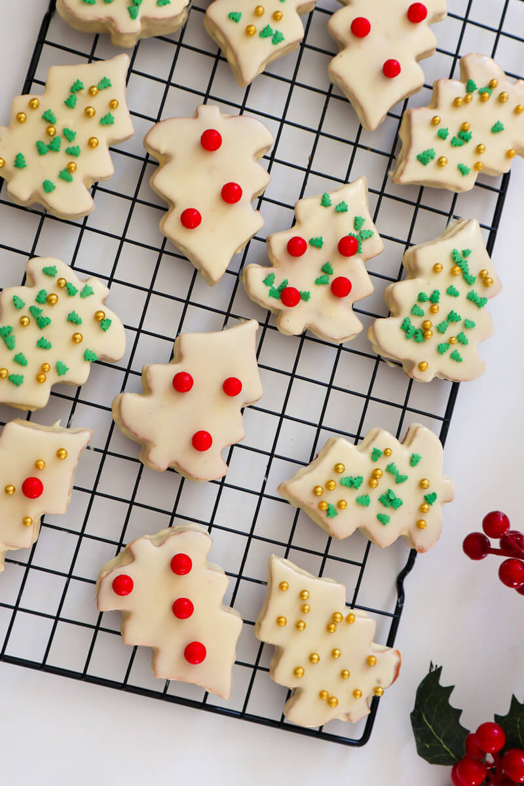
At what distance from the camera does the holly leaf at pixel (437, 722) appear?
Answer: Roughly 53.1 centimeters.
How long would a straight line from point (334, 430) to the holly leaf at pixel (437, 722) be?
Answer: Roughly 14.8 centimeters.
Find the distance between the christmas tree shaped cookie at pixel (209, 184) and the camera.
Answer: Roughly 51.7 centimeters.
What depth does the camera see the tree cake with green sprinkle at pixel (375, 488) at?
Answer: Roughly 52.9 centimeters.
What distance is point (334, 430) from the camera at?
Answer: Roughly 53.9 centimeters.
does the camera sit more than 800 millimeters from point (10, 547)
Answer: Nope.
